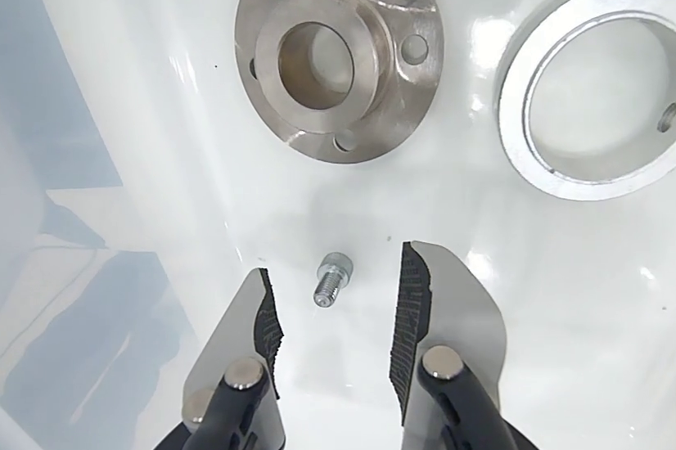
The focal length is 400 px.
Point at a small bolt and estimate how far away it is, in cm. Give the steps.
Position in the image: (326, 276)
Edge pixels: (318, 305), (343, 254)
Size in the image = √((343 - 318)² + (305 - 254)²) = 57 px
Physical size ≈ 2.2 cm
Depth = focal length · physical size / size in the image = 400 · 2.2 / 57 = 15.4 cm
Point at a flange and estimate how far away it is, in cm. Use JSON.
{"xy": [387, 16], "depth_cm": 8.8}
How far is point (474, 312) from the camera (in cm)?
10.0
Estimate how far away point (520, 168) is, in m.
0.10
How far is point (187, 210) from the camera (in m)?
0.15
